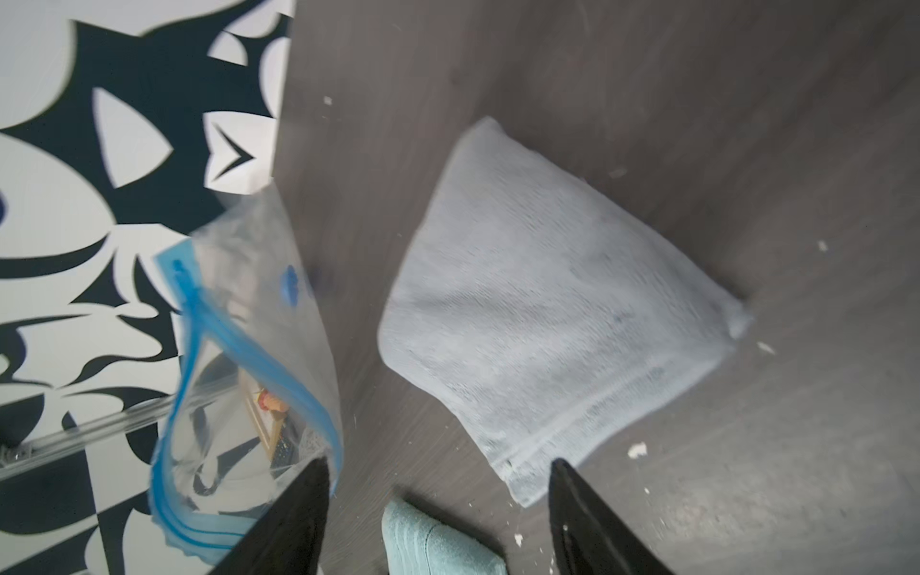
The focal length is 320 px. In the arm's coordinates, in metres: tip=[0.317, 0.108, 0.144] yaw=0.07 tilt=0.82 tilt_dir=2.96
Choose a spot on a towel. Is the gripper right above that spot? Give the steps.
Towel: at (554, 320)
Where the gripper would land: (595, 352)
Gap right in the image ≈ -0.023 m
Gap up in the image ≈ 0.010 m
Image right, in the arm's axes = (cos(yaw), sin(yaw)) = (cos(0.07), sin(0.07)) = (0.998, 0.070)
Image up, in the arm's axes = (-sin(yaw), cos(yaw)) = (-0.070, 0.998)
Move = gap right × image right + gap up × image up = -0.023 × (0.998, 0.070) + 0.010 × (-0.070, 0.998) = (-0.024, 0.008) m
New position = tip + move = (0.317, 0.108) + (-0.024, 0.008) = (0.293, 0.116) m
Length of the move = √((-0.024)² + 0.008²) = 0.025 m
Lined up (within 0.02 m)? 0.025 ≥ 0.02, so no
